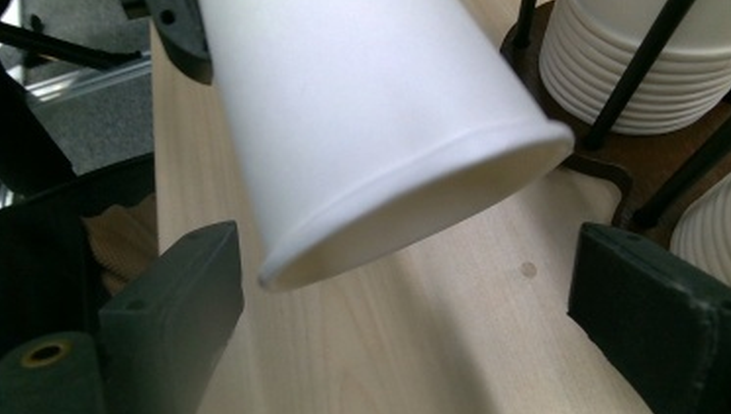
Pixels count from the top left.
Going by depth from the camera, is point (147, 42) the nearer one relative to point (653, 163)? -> no
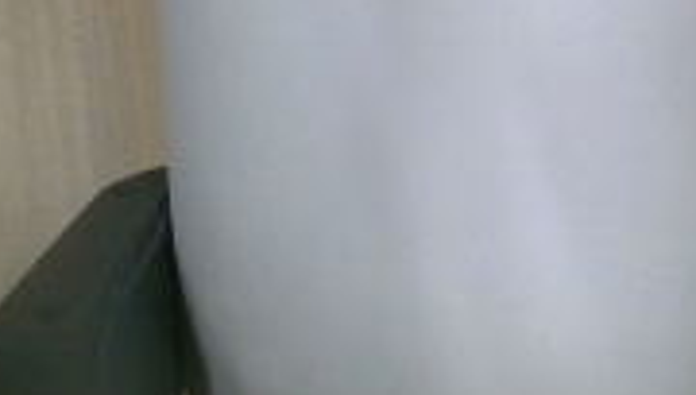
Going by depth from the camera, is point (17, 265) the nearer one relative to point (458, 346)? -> no
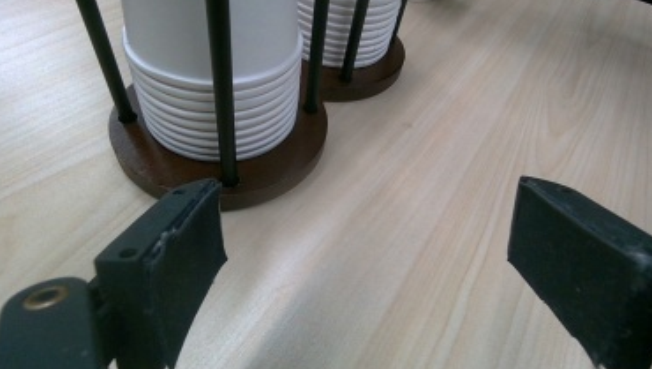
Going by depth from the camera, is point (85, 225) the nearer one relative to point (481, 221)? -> yes
